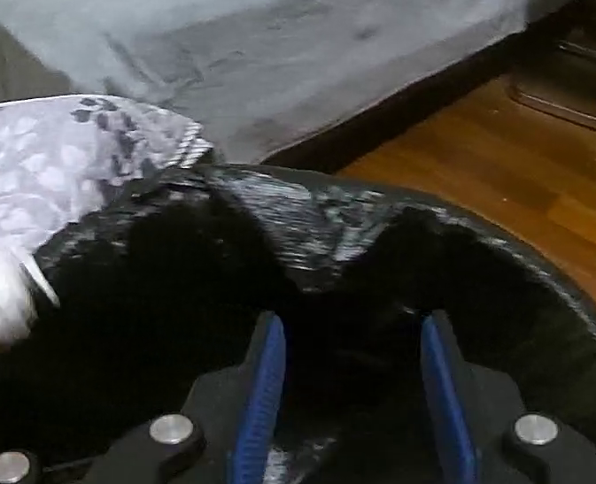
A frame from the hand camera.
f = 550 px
Give me the range from the camera to the surface at <445, 6>. [millimeters] Don't use digits. one thousand one hundred twenty-eight millimetres
Please determine whether the surface at <374, 457> is closer to the camera than the surface at <509, 342>. nope
what is distance between the surface at <414, 98> and the surface at <332, 441>
[millimeters] Don't use digits. one thousand thirty-seven millimetres
ok so the surface at <332, 441> and the surface at <414, 98>, which one is further away from the camera in this shot the surface at <414, 98>
The surface at <359, 476> nearer to the lens than the surface at <102, 172>? yep
If you measured straight from the surface at <445, 6> to the surface at <102, 172> with a ruler, what would you get (millimeters)? Don't use digits. nine hundred ninety-six millimetres
